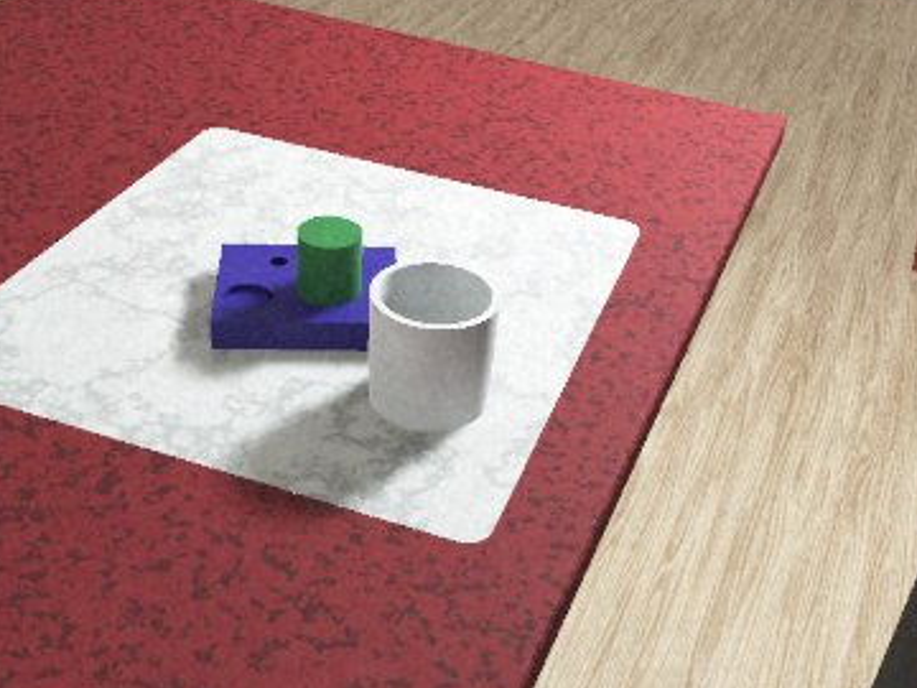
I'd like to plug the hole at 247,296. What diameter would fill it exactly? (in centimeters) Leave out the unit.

3.3

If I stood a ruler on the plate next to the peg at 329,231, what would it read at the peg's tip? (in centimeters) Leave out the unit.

4.4

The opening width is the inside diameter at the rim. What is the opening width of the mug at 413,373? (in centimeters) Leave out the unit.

6.8

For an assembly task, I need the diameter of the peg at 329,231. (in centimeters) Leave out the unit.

4.3

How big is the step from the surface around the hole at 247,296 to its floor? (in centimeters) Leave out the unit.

0.6

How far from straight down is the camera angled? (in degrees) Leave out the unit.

56

